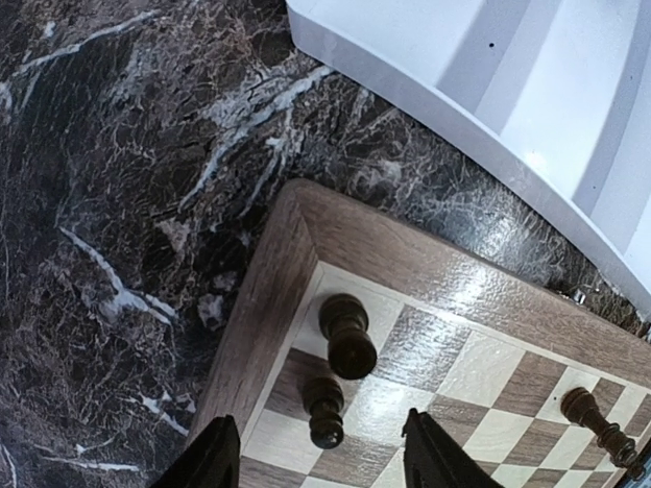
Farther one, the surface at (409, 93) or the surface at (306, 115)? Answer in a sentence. Between the surface at (409, 93) and the surface at (306, 115), the more distant from the lens is the surface at (306, 115).
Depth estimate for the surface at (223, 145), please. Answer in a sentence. From the viewpoint of this photo, the surface at (223, 145) is 5.2 inches away.
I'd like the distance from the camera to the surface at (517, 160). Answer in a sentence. The z-distance from the camera to the surface at (517, 160) is 4.0 inches.
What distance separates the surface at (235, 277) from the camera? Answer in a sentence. Measured from the camera, the surface at (235, 277) is 5.6 inches away.
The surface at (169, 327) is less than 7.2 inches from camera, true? yes
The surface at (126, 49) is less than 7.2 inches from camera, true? yes
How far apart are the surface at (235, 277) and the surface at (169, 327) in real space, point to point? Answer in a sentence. In the real scene, the surface at (235, 277) and the surface at (169, 327) are separated by 1.6 inches, point to point.
